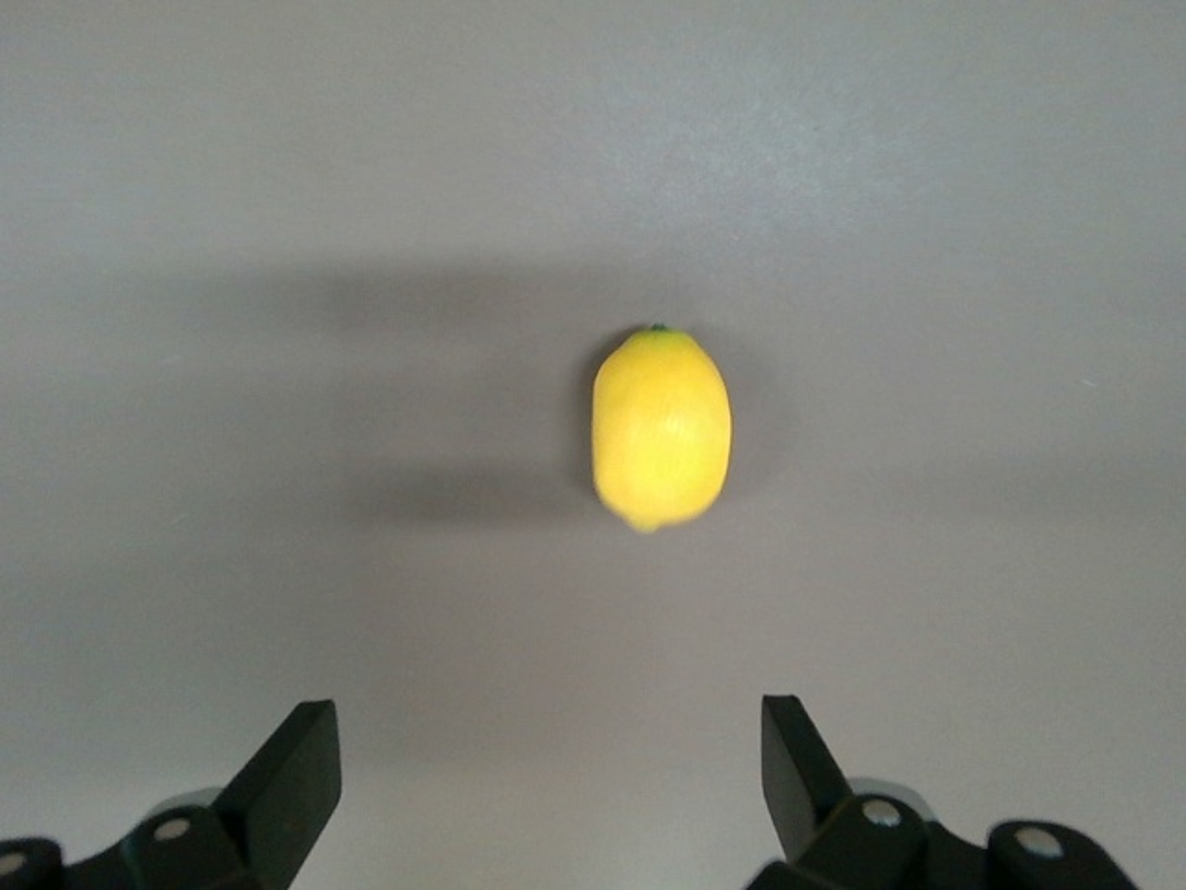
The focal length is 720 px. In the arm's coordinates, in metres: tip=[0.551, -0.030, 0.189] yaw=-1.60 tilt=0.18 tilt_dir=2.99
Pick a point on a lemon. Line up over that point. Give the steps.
Lemon: pixel (660, 399)
Going straight down, the gripper lands at: (579, 460)
Offset right in the image ≈ 0.034 m
Offset up in the image ≈ 0.041 m
Image right, in the arm's axes = (cos(yaw), sin(yaw)) = (cos(-1.60), sin(-1.60)) = (-0.029, -1.000)
Image up, in the arm's axes = (-sin(yaw), cos(yaw)) = (1.000, -0.029)
Move = offset right * image right + offset up * image up = 0.034 * (-0.029, -1.000) + 0.041 * (1.000, -0.029) = (0.040, -0.035) m
Goal = tip + move = (0.551, -0.030) + (0.040, -0.035) = (0.591, -0.065) m
Length of the move = sqrt(0.040^2 + (-0.035)^2) = 0.053 m
Lined up before the move (within 0.02 m)? 0.053 >= 0.02, so no
